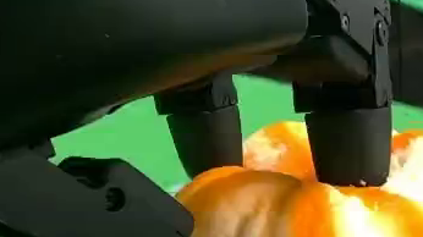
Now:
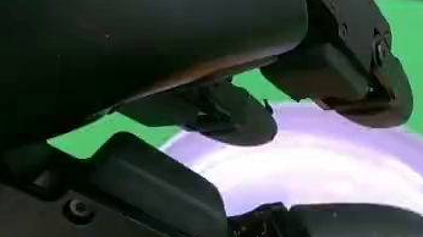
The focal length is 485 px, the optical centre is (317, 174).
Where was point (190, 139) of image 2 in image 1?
hidden
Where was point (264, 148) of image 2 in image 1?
hidden
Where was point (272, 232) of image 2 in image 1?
moved
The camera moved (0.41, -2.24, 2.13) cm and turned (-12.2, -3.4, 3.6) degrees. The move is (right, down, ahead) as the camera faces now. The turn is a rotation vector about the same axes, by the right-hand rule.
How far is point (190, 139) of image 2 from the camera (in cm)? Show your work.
In image 1: hidden, so can't triangulate
Depth ≈ 24.4 cm
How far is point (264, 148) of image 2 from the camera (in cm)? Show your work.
In image 1: hidden, so can't triangulate
Depth ≈ 27.2 cm
